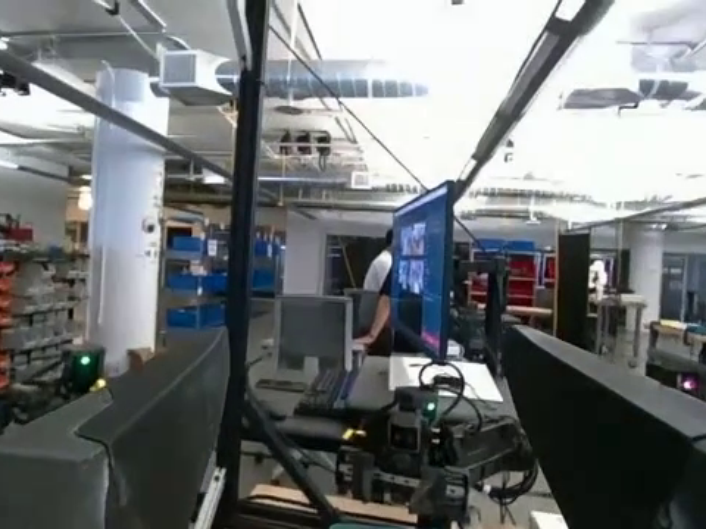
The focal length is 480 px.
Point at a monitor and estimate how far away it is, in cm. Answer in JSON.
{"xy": [424, 221], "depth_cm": 122.9}
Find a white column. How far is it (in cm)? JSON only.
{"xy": [646, 240], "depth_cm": 504.5}
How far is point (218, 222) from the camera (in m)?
5.322
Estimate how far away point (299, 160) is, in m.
4.874
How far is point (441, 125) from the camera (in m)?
4.330
